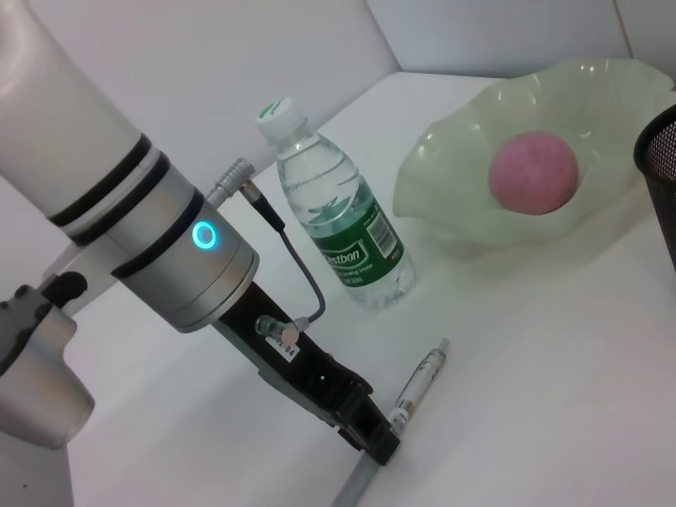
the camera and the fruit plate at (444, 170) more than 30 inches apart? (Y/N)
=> N
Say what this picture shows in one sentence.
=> A silver robot arm with a black gripper reaches down to a pen on a white table, near a water bottle and a pale green dish holding a pink round object.
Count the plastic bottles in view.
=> There is one plastic bottle.
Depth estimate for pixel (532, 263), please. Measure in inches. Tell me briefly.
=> The camera is separated from pixel (532, 263) by 18.3 inches.
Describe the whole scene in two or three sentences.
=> A silver robot arm with a glowing blue ring and a black gripper extends over a white surface, with its tip at a grey and white pen. Behind it stands a clear plastic water bottle with a green label, and to the right is a wavy-edged pale green dish with a pink round object in it. Part of a black mesh container is visible at the right edge.
